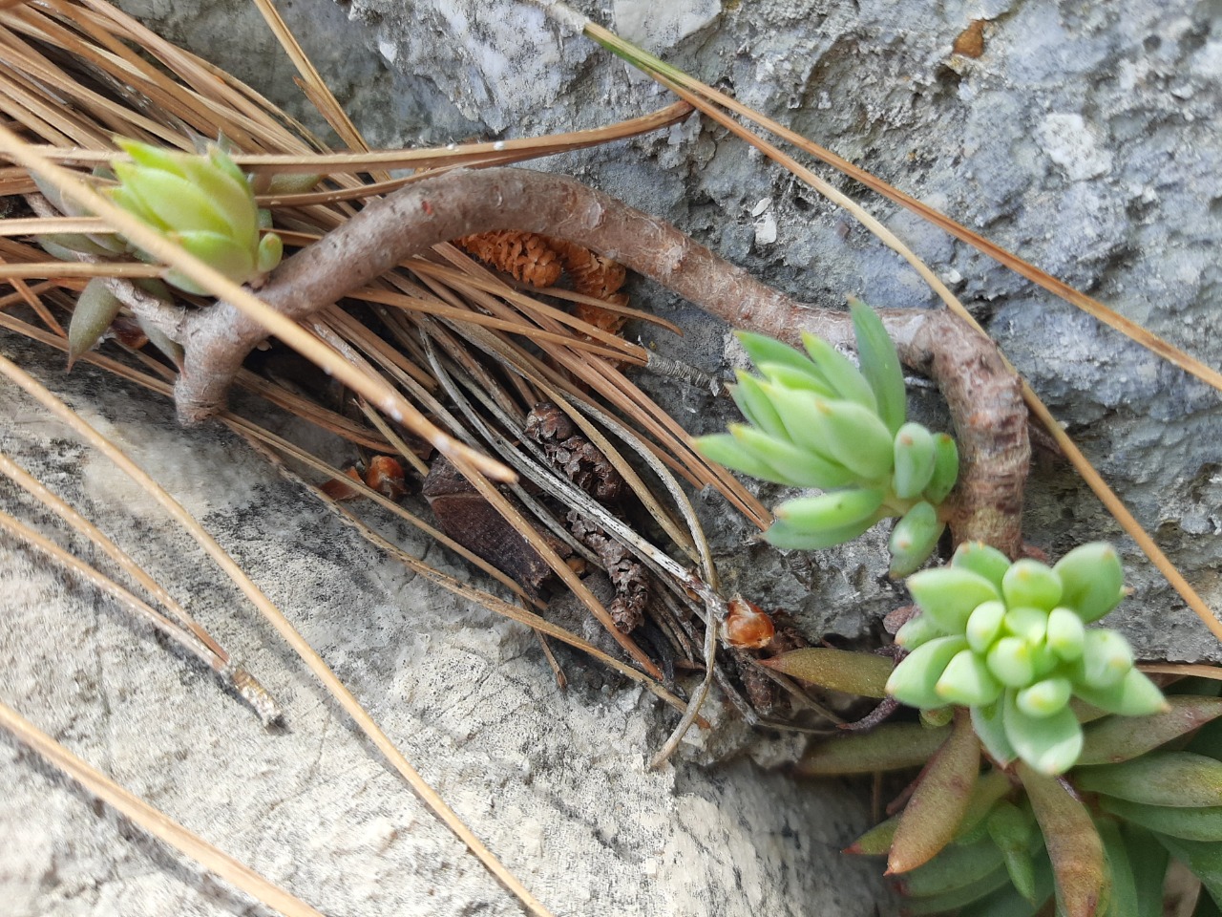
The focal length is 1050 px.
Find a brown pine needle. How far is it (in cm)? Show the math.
Location: (410, 156)
Opposite edges: (44, 156), (689, 112)
Span in the image = sqrt((689 - 44)^2 + (156 - 112)^2) = 646 px
Physical span ≈ 7.0 cm
Distance = focal length * physical span / span in the image = 1050 * 7.0 / 646 = 11.4 cm
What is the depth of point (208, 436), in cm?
12.9
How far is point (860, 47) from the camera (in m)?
0.106
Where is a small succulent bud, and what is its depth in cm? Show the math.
Location: (1021, 650)
Opposite edges: (912, 620), (1159, 691)
Span in the image = sqrt((1159 - 912)^2 + (691 - 620)^2) = 257 px
Physical span ≈ 2.2 cm
Distance = focal length * physical span / span in the image = 1050 * 2.2 / 257 = 9.0 cm
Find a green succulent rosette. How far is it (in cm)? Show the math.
Location: (838, 443)
Opposite edges: (738, 335), (934, 545)
Span in the image = sqrt((934 - 738)^2 + (545 - 335)^2) = 287 px
Physical span ≈ 2.6 cm
Distance = focal length * physical span / span in the image = 1050 * 2.6 / 287 = 9.5 cm
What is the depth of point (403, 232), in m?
0.108
